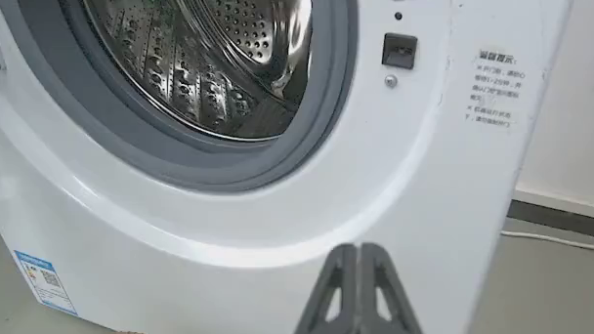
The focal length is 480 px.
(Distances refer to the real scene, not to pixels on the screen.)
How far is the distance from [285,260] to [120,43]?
0.308 meters

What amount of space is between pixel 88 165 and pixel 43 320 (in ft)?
1.162

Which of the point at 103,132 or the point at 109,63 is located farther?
the point at 109,63

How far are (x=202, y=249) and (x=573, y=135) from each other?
66.4cm

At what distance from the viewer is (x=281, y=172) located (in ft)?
1.402

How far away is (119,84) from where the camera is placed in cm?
55.3

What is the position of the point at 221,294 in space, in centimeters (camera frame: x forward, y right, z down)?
(52.5, -8.4, 14.0)

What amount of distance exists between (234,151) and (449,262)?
10.08 inches

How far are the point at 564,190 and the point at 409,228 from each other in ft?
2.070

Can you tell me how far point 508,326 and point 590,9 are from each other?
501 mm

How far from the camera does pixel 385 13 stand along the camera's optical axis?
0.325 meters

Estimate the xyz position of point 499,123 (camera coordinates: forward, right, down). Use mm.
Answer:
(303, 130, -28)

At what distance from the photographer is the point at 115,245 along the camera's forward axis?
0.561 m

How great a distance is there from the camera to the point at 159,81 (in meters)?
0.587

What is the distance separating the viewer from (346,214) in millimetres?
415

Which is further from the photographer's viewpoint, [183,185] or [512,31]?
[183,185]

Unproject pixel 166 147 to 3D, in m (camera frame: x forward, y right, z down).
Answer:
(0.515, -0.133, -0.018)

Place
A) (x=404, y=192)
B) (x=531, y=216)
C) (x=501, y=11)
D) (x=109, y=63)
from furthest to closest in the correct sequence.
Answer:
(x=531, y=216)
(x=109, y=63)
(x=404, y=192)
(x=501, y=11)

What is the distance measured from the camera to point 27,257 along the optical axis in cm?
66.8

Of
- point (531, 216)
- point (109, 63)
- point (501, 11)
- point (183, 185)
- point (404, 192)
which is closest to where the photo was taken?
point (501, 11)

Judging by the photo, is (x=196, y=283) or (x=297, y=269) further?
(x=196, y=283)

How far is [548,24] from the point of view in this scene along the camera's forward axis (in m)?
0.267

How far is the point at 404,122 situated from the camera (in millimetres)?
352
